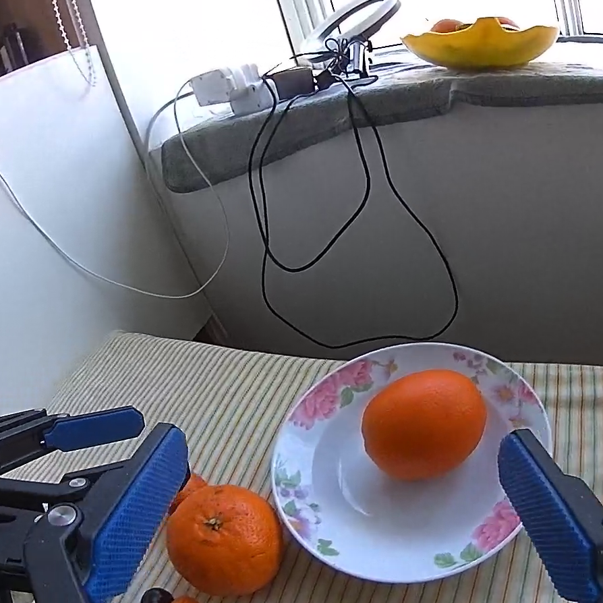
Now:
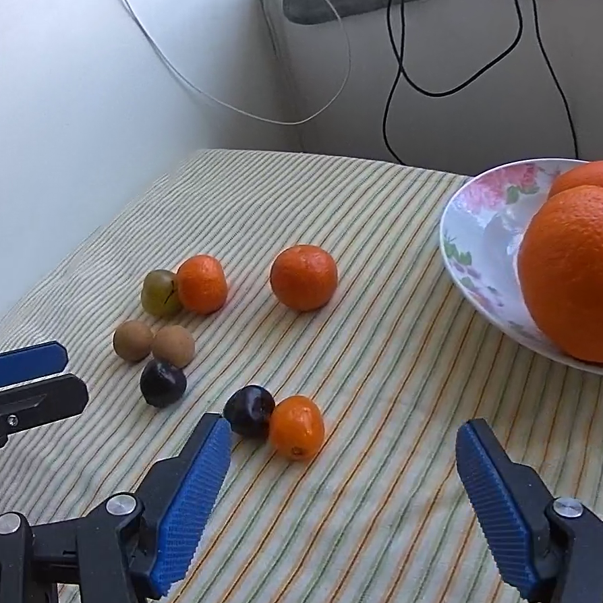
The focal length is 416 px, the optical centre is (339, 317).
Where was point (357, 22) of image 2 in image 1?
[228, 187]
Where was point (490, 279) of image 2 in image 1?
[314, 495]
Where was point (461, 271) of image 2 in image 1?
[286, 496]
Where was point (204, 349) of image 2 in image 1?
hidden
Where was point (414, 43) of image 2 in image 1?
[280, 204]
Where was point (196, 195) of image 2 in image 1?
[105, 392]
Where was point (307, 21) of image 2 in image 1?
[186, 190]
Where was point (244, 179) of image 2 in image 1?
[142, 374]
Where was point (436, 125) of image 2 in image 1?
[314, 276]
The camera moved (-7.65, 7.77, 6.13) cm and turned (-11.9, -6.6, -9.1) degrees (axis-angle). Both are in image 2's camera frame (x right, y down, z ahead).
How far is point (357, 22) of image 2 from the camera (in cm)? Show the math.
In image 1: (228, 187)
Lens distortion: too large to triangulate
Depth by eye ≈ 43.3 cm
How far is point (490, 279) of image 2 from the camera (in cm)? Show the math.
In image 1: (314, 495)
Lens distortion: too large to triangulate
Depth by eye ≈ 20.5 cm
